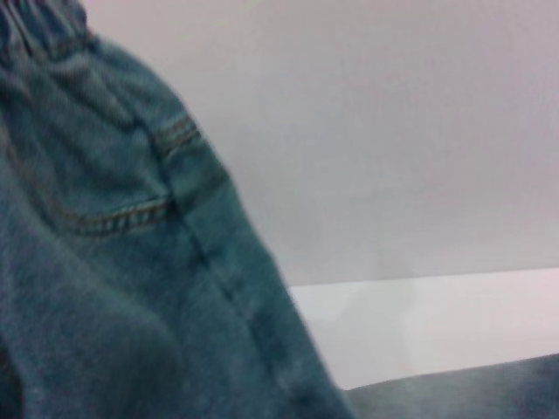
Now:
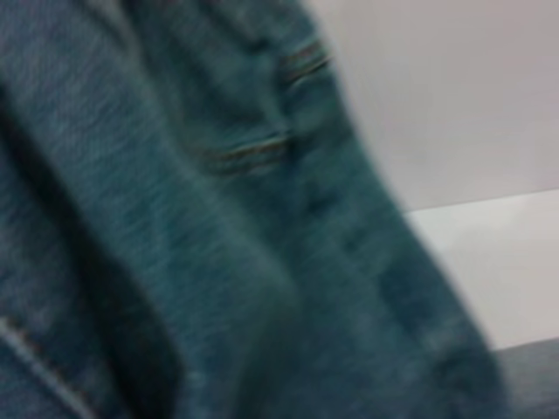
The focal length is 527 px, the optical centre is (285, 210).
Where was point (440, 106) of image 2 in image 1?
[281, 206]
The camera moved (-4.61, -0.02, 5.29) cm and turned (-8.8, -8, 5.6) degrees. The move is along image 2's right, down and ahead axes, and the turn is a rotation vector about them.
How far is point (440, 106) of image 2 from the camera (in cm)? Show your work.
In image 1: (281, 206)
Lens distortion: small
With the camera's turn undone = (281, 206) rotated by (8.8, 8, -5.6) degrees = (351, 121)
Parallax in x = 351 − 440 = -89 px
Pixels from centre = 351 − 285 = 66 px
Depth = (focal length × move right − pixels from centre × move ahead) / parallax = (527 × (-4.61) − 66 × 5.29) / (-89) = (-2429.47 − 349.14) / (-89) = -2778.61 / (-89) = 31.2 cm
